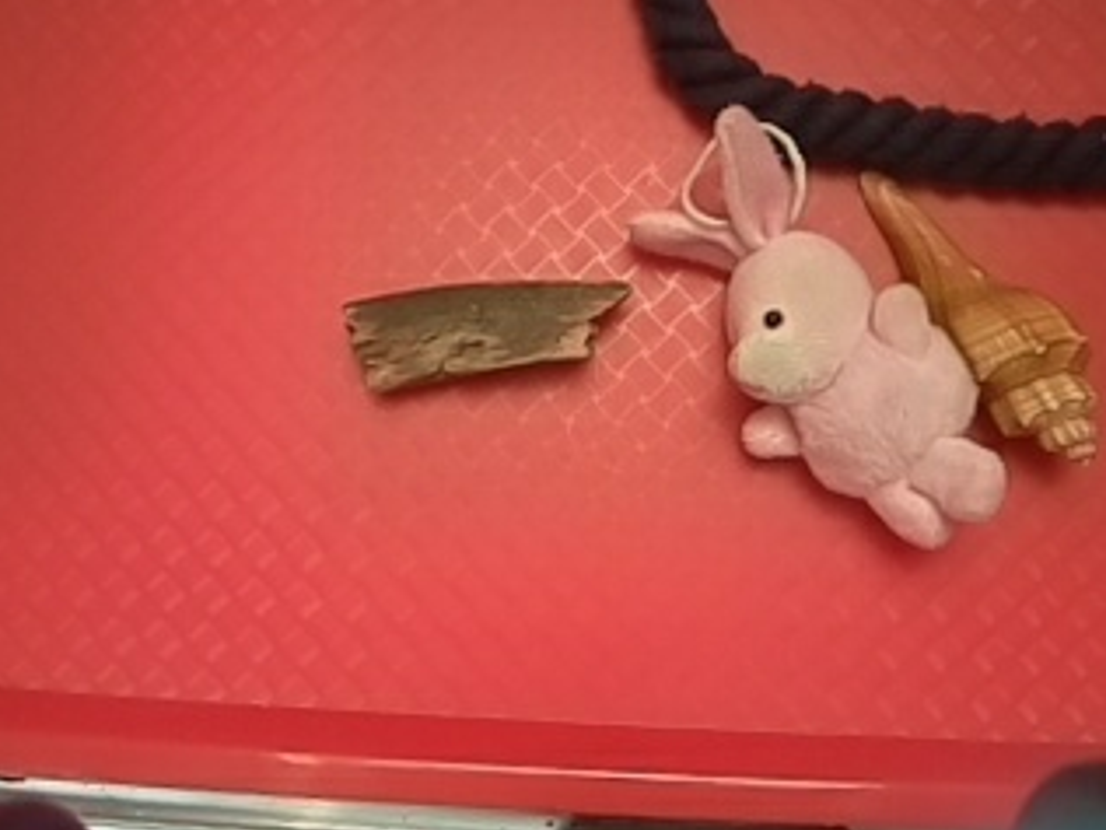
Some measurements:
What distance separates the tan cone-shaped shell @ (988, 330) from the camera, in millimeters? 261 mm
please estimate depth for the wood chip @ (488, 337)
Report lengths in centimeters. 27.5 cm
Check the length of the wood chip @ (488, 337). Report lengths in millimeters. 65 mm
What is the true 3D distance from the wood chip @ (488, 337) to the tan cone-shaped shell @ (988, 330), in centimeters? 11.5 cm
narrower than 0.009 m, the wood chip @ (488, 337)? no
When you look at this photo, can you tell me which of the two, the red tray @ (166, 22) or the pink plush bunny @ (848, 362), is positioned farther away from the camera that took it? the red tray
